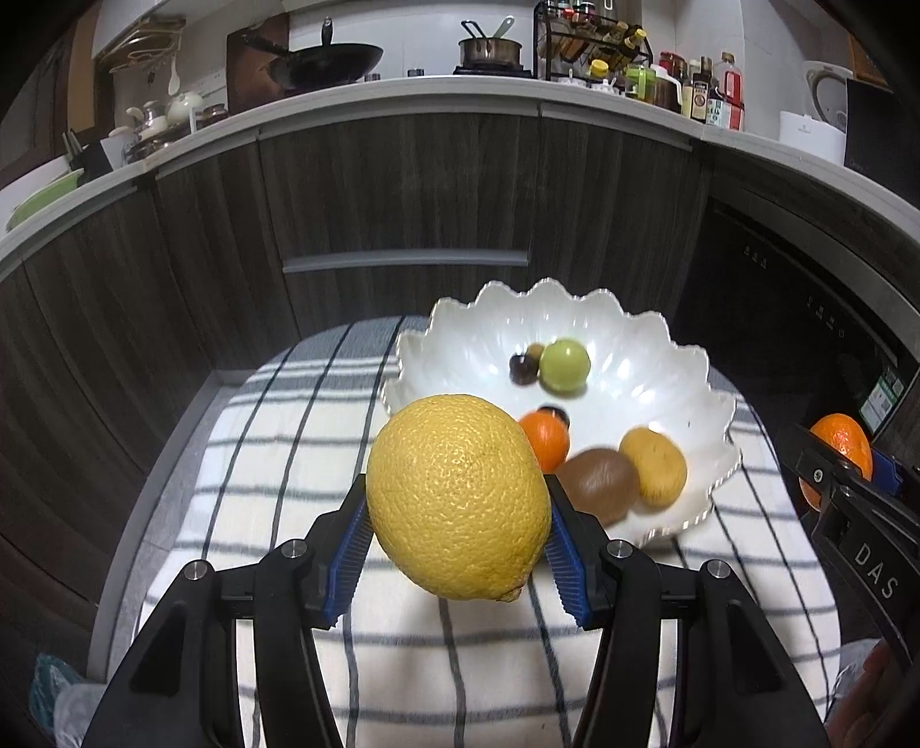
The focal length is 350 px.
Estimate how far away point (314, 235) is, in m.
0.706
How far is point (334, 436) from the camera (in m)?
0.297
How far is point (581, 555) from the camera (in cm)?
7.1
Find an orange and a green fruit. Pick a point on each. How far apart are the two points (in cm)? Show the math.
Orange: at (547, 435), depth ≈ 23.8 cm
Green fruit: at (563, 362), depth ≈ 30.3 cm
Gap across the image ≈ 6.5 cm
Depth gap = 30.3 - 23.8 = 6.5 cm
Distance = √(gap across the image² + depth gap²) = √(6.5² + 6.5²) = 9.2 cm
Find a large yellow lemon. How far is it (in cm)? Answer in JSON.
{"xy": [458, 497], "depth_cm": 7.9}
